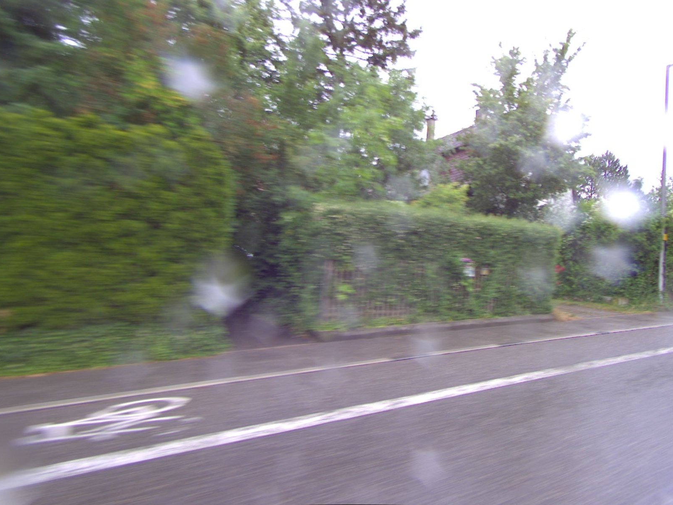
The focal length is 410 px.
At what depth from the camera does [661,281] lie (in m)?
13.3

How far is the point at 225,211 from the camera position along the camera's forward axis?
7091 mm

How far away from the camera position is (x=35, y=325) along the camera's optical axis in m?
5.36

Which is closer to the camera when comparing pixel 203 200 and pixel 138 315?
pixel 138 315

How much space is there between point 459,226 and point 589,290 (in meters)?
8.78

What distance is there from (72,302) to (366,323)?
14.9 ft

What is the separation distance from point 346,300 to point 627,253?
11.5 meters

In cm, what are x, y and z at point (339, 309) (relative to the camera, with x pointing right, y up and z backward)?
(6, -99, -746)

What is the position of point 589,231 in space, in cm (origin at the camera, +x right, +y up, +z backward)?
(908, 72, -1447)

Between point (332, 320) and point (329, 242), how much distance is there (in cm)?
133

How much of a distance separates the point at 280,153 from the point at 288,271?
281 centimetres

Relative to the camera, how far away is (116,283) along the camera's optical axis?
5.81m

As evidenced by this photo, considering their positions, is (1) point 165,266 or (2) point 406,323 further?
(2) point 406,323

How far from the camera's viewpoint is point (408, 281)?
813 cm

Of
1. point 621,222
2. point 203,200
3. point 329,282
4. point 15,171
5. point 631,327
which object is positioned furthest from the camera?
point 621,222

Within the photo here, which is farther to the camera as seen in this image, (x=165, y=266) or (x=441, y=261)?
(x=441, y=261)

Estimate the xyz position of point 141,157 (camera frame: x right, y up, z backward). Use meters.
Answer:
(-2.77, 1.30, -6.06)

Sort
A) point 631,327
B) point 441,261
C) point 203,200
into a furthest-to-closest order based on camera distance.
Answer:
point 631,327 > point 441,261 > point 203,200

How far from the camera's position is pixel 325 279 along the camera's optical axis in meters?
7.38

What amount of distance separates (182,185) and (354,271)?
3.22m

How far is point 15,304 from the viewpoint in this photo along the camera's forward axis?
17.2 ft

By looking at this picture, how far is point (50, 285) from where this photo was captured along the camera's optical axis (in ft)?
18.0

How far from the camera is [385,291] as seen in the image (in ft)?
26.1
